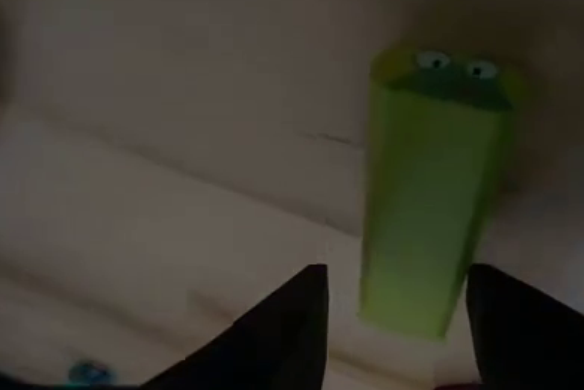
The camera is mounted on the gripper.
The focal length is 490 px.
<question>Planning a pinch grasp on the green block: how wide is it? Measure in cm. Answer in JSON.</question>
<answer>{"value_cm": 2.3}</answer>
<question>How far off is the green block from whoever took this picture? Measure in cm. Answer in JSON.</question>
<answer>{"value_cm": 7.8}</answer>
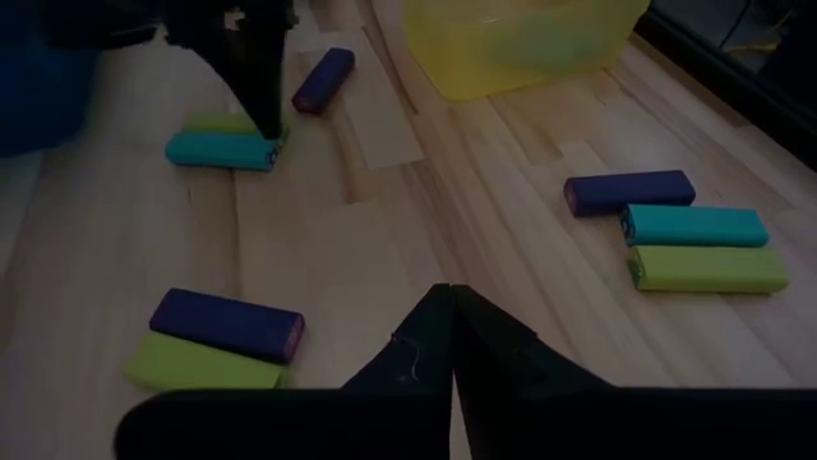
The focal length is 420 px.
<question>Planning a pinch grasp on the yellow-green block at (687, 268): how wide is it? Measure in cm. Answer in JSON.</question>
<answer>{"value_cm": 2.5}</answer>
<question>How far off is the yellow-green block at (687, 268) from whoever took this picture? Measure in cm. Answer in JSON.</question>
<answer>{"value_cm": 22.3}</answer>
